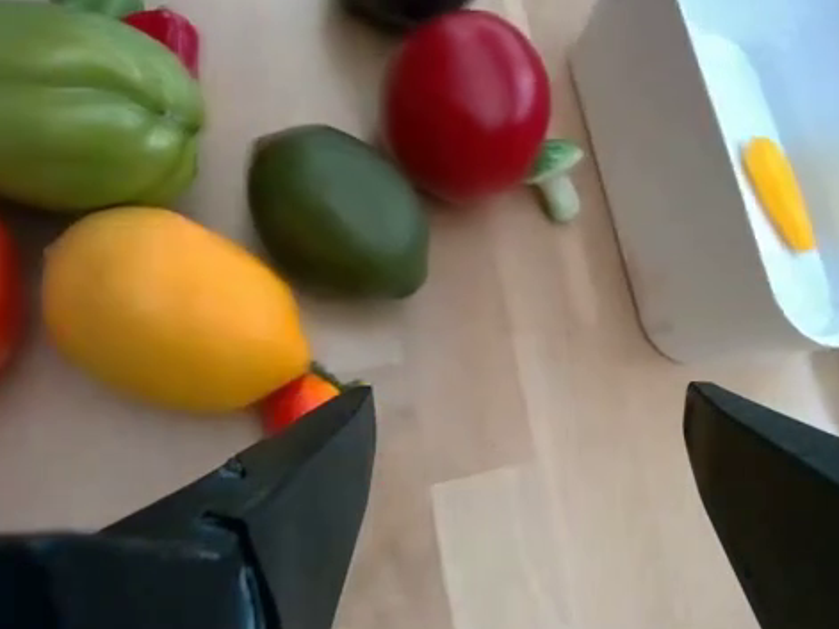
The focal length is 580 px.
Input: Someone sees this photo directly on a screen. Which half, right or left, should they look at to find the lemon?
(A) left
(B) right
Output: (A)
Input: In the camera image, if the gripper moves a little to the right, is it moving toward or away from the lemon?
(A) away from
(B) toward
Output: (A)
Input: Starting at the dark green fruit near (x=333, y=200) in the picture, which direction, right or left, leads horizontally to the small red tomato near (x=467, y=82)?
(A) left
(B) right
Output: (B)
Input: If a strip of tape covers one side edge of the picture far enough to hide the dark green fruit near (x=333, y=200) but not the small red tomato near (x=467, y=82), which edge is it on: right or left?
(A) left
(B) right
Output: (A)
